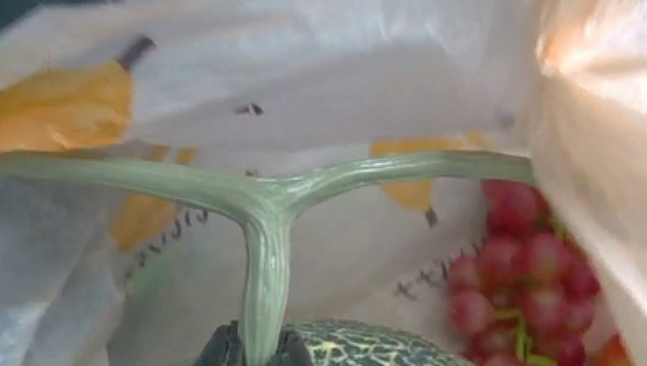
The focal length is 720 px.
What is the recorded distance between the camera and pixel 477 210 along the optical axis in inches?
12.85

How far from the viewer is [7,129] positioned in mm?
136

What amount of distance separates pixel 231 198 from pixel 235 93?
2.0 centimetres

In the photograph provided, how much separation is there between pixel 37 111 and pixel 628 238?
117mm

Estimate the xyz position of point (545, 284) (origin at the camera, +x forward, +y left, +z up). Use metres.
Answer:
(0.296, -0.091, -0.042)

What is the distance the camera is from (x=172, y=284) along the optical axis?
302mm

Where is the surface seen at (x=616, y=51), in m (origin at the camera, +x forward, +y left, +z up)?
(0.137, -0.054, 0.024)

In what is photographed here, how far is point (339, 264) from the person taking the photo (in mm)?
312

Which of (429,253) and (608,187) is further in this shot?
(429,253)

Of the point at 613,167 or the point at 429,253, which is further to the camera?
the point at 429,253

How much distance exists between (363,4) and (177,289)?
0.20 meters

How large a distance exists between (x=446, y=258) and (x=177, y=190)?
0.20 m

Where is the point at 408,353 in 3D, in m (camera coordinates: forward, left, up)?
(0.159, -0.019, -0.038)

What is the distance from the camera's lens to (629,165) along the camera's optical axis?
13.8cm

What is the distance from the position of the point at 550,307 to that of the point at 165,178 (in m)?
0.20

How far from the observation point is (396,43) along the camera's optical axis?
0.445 ft

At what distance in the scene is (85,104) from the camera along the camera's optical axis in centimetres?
13.6

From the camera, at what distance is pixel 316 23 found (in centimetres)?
13.4

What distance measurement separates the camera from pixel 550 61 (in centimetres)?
13.6
